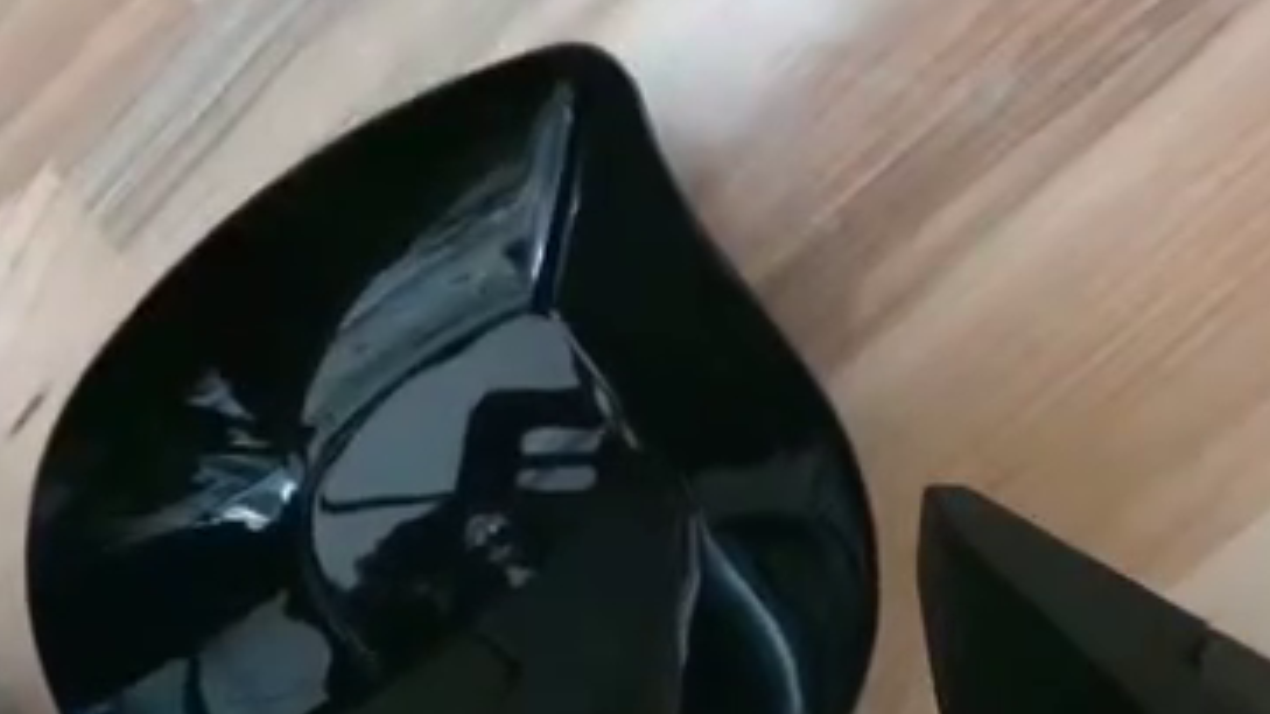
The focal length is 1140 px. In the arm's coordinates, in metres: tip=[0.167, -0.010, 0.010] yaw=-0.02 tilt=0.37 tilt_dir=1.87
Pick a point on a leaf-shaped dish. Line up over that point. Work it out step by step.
Leaf-shaped dish: at (421, 495)
Spot straight below the gripper: (808, 544)
Offset right in the picture ~ -0.037 m
Offset up in the picture ~ 0.005 m
Picture right, in the arm's axes = (cos(yaw), sin(yaw)) = (cos(-0.02), sin(-0.02)) = (1.000, -0.020)
Picture up, in the arm's axes = (-sin(yaw), cos(yaw)) = (0.020, 1.000)
Move = offset right * picture right + offset up * picture up = -0.037 * (1.000, -0.020) + 0.005 * (0.020, 1.000) = (-0.037, 0.006) m
Target = tip + move = (0.167, -0.010) + (-0.037, 0.006) = (0.130, -0.004) m
Distance to move = sqrt((-0.037)**2 + 0.006**2) = 0.037 m
Lined up to begin with (within 0.02 m)? 0.037 >= 0.02, so no
